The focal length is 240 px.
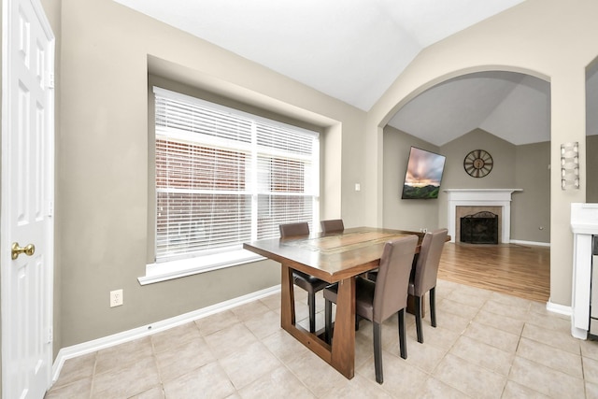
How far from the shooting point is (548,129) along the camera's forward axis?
5254 mm

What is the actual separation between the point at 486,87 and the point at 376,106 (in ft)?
8.07

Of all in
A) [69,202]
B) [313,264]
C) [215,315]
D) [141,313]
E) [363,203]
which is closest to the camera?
[313,264]

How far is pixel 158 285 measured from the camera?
205 cm

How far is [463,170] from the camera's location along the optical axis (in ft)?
20.8

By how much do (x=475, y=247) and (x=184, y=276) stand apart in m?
6.24

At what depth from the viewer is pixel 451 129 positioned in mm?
5773

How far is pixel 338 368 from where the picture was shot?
157cm

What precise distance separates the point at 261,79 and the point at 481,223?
649 cm

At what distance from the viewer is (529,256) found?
4.66 m

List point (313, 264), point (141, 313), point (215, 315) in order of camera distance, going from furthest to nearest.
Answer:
point (215, 315), point (141, 313), point (313, 264)

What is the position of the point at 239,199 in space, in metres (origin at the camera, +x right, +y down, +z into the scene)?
(-0.73, 0.00, 2.94)

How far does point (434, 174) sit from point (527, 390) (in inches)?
195

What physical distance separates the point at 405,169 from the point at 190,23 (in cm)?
468

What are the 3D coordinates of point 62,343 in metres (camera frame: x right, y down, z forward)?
(-1.68, 1.02, 1.68)

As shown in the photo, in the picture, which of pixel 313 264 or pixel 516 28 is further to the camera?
pixel 516 28

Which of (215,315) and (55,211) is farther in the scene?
(215,315)

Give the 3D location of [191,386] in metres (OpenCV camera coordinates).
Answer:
(-0.67, 1.15, 1.47)

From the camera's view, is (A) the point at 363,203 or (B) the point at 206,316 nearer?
(B) the point at 206,316

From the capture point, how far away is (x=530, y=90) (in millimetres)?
4637

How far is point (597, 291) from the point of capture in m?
1.85

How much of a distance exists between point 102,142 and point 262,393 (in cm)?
207

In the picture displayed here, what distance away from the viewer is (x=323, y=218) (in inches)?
152
